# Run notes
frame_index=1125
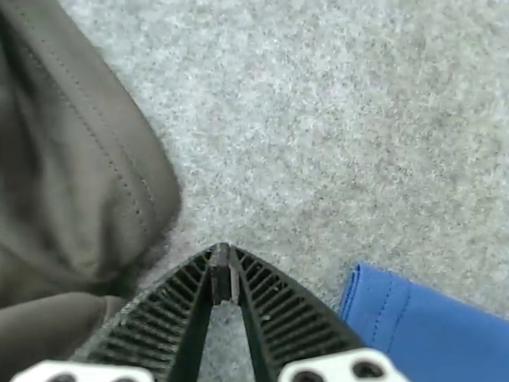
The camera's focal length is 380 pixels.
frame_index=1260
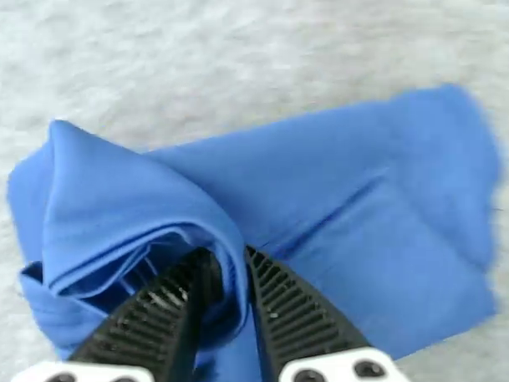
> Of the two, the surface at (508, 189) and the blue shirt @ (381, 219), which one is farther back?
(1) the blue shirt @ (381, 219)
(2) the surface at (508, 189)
(2)
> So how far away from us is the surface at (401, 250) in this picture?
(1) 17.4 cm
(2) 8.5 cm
(1)
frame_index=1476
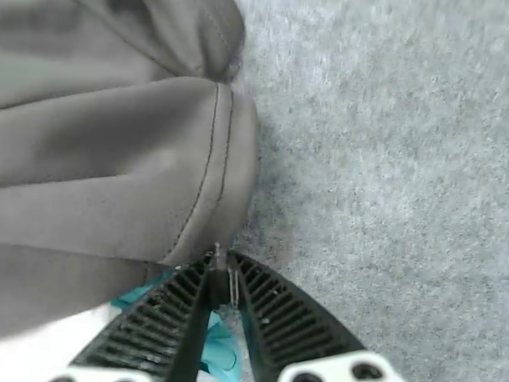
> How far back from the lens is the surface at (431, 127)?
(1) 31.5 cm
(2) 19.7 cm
(2)
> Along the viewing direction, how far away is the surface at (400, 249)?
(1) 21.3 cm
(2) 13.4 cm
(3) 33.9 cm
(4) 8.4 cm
(1)
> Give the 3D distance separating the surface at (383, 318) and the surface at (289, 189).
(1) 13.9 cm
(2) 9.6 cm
(2)
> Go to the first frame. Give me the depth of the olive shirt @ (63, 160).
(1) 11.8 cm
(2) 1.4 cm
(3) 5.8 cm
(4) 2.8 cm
(1)
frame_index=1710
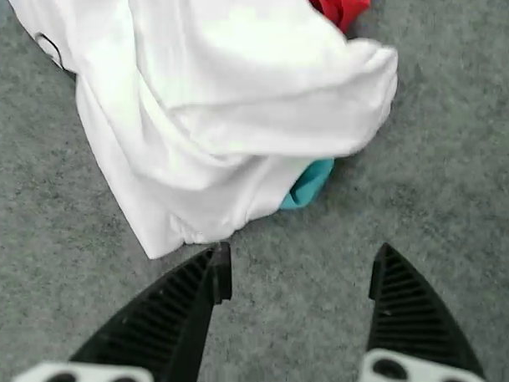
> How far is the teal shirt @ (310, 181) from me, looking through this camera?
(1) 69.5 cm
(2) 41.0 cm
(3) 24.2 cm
(3)
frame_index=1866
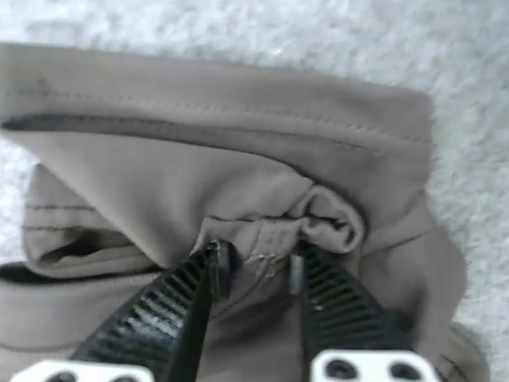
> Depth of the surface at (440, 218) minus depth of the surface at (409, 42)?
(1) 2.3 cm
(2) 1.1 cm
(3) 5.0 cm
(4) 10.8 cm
(1)
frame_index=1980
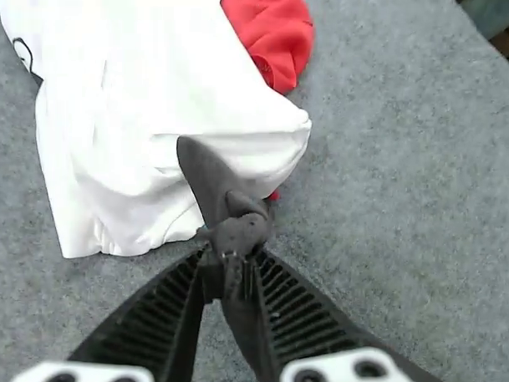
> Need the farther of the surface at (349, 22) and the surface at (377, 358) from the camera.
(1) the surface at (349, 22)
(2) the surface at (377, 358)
(1)
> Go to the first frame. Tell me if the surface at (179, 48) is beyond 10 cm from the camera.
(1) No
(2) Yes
(2)
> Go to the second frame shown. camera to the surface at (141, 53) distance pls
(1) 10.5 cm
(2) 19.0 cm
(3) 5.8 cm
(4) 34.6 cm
(2)
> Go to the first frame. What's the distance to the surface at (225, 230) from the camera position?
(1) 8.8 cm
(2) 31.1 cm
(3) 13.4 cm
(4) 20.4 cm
(3)
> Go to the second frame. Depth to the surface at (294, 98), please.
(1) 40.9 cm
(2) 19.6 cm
(2)
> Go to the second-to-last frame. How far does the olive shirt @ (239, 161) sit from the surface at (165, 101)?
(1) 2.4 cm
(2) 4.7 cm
(1)
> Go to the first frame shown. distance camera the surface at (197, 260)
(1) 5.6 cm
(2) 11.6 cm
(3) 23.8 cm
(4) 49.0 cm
(2)
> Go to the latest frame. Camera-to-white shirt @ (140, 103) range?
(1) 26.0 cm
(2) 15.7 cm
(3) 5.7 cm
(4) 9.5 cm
(1)
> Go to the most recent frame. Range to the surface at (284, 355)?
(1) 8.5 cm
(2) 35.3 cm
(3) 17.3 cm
(1)
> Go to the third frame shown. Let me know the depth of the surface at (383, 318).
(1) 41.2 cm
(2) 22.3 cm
(2)
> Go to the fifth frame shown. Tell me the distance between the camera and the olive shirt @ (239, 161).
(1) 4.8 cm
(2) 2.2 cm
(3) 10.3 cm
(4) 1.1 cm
(3)
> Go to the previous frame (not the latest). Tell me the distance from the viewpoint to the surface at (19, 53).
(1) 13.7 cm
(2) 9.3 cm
(2)
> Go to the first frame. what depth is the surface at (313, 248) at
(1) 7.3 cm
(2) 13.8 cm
(2)
